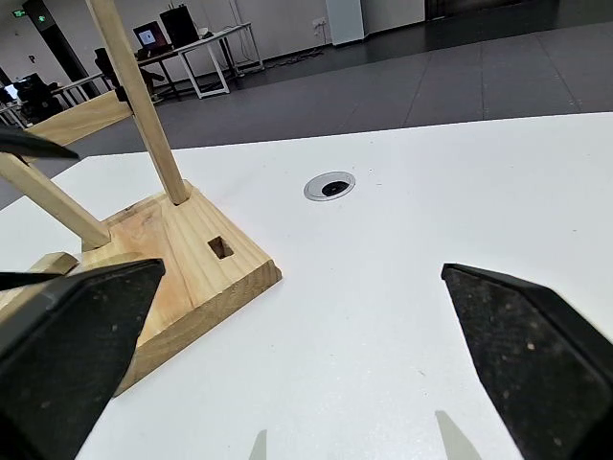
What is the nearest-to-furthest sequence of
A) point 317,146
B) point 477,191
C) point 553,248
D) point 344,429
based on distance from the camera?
point 344,429 → point 553,248 → point 477,191 → point 317,146

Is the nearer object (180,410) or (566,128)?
(180,410)

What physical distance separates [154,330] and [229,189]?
224 millimetres

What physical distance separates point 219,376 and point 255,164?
0.998ft

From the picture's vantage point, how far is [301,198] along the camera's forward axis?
31.6 cm

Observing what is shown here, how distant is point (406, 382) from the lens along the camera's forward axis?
0.509 ft

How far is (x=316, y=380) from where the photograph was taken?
6.63 inches

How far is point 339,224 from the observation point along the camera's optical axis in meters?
0.267

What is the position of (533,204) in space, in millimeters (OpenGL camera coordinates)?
(175, 33, -224)

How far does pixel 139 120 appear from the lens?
0.902 feet

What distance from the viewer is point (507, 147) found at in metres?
0.286

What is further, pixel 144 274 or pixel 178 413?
pixel 178 413

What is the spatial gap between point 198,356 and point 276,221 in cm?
14.7

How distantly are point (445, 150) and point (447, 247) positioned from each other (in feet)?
0.482

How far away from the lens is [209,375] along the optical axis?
0.618 ft

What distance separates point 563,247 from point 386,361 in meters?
0.141

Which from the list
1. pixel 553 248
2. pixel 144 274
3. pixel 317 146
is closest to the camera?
pixel 144 274

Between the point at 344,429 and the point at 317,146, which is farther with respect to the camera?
the point at 317,146

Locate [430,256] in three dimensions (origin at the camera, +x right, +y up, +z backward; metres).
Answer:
(0.092, -0.006, -0.213)

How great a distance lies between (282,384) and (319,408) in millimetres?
27

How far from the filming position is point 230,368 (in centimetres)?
18.8

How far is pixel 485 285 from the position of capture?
2.97 inches

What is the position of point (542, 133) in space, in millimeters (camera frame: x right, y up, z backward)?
(235, 113, -287)
